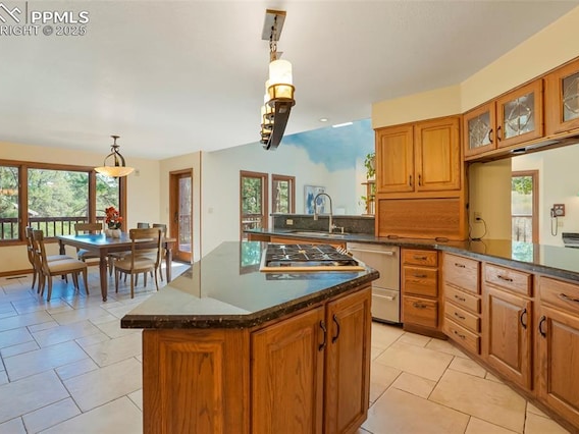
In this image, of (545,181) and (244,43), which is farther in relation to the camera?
(545,181)

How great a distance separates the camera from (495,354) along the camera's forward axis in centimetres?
213

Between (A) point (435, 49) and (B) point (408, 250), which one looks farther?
(B) point (408, 250)

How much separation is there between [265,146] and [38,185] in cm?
523

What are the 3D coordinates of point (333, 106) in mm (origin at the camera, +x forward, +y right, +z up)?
(3590, 504, 1259)

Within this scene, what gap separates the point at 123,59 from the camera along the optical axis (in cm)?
244

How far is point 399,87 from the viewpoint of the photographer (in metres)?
3.03

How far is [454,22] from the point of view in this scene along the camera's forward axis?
6.59 ft

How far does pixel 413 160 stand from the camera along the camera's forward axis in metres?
3.22

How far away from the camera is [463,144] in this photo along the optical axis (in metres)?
2.96

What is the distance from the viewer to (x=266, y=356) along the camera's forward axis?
40.6 inches

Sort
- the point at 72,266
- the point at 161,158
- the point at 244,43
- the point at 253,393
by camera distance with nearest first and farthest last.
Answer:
the point at 253,393, the point at 244,43, the point at 72,266, the point at 161,158

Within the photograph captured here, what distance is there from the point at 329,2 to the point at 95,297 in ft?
13.9

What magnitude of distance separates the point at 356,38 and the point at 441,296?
2221 mm

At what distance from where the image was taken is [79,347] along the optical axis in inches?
104

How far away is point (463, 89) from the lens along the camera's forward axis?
2947 mm

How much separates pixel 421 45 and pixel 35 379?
3589 mm

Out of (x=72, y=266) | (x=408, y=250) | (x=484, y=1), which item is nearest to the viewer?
(x=484, y=1)

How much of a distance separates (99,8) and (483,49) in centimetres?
260

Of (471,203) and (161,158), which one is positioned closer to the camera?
(471,203)

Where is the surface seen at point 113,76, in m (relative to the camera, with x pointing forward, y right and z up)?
(2.76, -1.55, 1.23)

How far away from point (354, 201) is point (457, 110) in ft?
20.9

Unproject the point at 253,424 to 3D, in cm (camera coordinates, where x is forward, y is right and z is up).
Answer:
(101, -12, -66)
